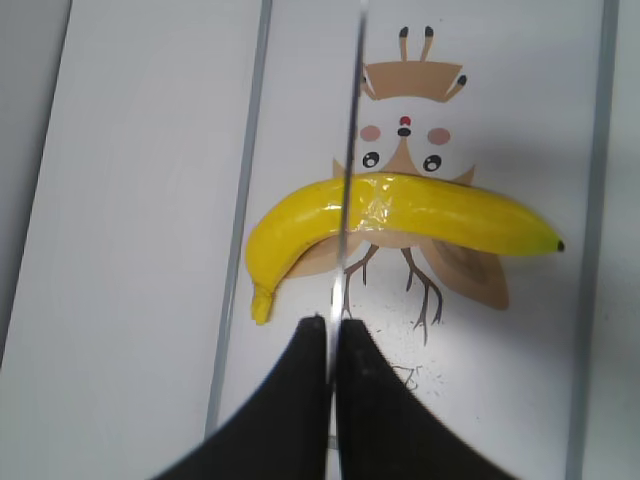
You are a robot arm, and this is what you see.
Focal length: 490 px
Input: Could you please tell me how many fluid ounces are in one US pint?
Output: 16 US fluid ounces.
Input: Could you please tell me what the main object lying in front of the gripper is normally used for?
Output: It looks like a banana, which is normally eaten as a fruit.
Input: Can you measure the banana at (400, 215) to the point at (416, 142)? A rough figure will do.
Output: 0.06 metres.
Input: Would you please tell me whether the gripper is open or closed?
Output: It appears closed.
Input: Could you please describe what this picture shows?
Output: A yellow banana lies across an upside-down cartoon deer printed on a white surface, with a dark gripper and its thin, pale tip in the foreground.
